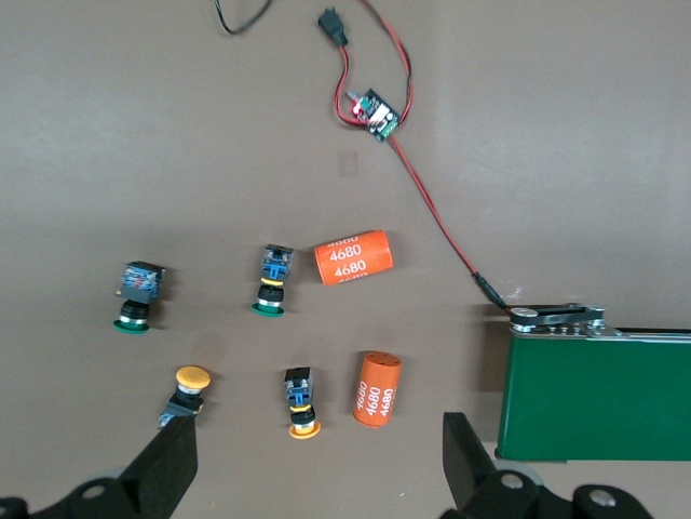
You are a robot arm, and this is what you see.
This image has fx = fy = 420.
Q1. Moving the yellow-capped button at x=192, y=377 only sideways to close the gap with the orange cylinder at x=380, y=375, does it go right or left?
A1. right

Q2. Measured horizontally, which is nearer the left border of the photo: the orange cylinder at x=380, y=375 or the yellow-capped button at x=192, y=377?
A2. the yellow-capped button

